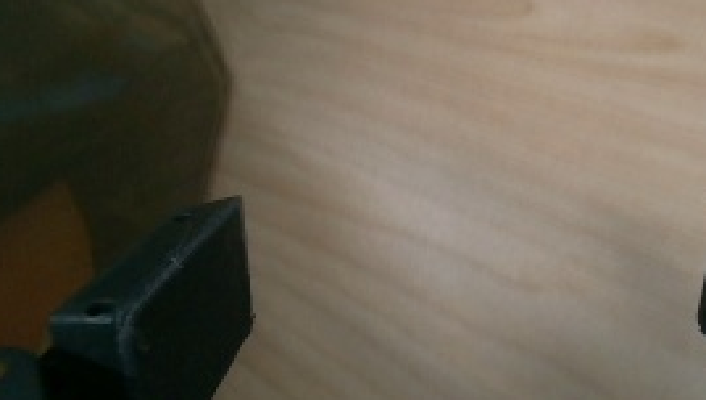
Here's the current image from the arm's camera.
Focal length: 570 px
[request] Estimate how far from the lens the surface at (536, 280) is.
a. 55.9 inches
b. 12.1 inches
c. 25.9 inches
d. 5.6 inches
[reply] d
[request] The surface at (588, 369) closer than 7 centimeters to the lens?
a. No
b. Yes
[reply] a
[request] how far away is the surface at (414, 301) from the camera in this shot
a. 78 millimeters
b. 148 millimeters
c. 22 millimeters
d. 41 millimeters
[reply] b
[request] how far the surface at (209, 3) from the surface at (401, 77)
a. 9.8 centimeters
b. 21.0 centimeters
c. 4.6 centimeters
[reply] a
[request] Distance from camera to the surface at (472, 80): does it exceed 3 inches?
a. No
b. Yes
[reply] b
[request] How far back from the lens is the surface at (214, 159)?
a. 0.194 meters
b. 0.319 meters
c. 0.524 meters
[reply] a
